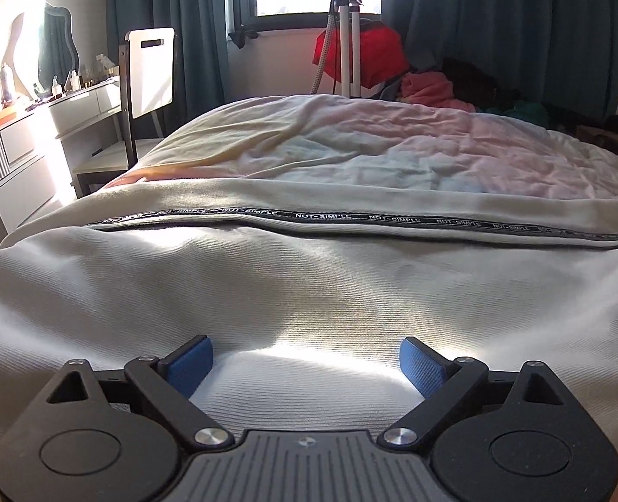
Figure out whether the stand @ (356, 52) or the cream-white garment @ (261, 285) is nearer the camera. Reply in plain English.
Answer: Between the cream-white garment @ (261, 285) and the stand @ (356, 52), the lens is nearest to the cream-white garment.
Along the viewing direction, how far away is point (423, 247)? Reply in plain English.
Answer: Looking through the camera, point (423, 247) is about 0.224 metres away.
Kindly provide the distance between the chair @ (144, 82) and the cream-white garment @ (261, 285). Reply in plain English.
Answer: The 3D distance between the chair @ (144, 82) and the cream-white garment @ (261, 285) comes to 1.235 metres.
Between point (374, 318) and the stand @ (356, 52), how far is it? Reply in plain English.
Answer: The stand @ (356, 52) and point (374, 318) are 1.282 metres apart.
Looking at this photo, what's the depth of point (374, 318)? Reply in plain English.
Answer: The depth of point (374, 318) is 0.170 metres.
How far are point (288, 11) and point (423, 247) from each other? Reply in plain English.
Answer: The distance of point (288, 11) from point (423, 247) is about 1.794 metres.
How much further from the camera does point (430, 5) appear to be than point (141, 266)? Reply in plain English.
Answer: Point (430, 5) is farther from the camera than point (141, 266) by 0.980 metres.
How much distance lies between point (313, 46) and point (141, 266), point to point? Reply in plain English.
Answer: Measured point to point, point (313, 46) and point (141, 266) are 1.670 metres apart.
